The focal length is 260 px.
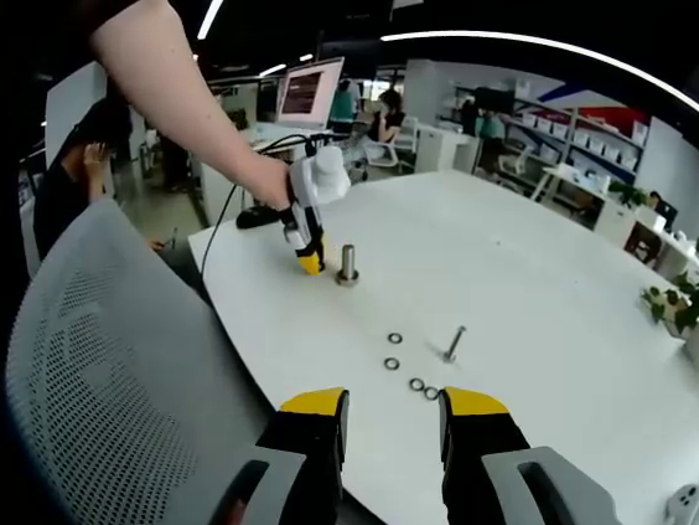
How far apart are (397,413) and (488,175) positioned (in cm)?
441.0

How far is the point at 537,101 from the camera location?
3349mm

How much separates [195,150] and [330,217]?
1.298ft

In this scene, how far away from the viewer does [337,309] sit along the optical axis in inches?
14.83

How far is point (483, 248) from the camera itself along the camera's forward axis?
53.7 cm

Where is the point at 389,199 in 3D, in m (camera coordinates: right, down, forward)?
(0.116, -0.188, 0.754)

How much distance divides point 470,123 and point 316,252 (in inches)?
161.18

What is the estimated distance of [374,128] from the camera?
240.1 centimetres

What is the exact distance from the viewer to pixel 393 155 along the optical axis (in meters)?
2.52

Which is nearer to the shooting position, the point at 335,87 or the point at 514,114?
the point at 335,87

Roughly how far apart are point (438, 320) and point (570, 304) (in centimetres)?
30.8

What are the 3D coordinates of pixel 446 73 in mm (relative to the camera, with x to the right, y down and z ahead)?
(1999, -4280, 4459)

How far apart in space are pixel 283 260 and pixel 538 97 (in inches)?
221.32

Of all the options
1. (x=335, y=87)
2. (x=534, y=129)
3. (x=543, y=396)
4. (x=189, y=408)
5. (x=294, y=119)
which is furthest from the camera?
(x=534, y=129)

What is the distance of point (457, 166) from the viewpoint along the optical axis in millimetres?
3546

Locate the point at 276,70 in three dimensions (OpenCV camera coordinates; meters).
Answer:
(-1.644, -3.985, 4.236)

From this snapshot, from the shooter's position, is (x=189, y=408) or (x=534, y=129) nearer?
(x=189, y=408)

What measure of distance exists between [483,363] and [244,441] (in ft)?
1.00

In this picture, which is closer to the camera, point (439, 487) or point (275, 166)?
point (439, 487)

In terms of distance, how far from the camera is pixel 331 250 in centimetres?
51.0

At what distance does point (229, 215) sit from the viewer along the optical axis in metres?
1.97

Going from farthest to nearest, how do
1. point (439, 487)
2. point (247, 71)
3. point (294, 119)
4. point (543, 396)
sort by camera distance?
1. point (247, 71)
2. point (294, 119)
3. point (543, 396)
4. point (439, 487)

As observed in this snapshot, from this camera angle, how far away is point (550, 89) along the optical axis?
3.04m
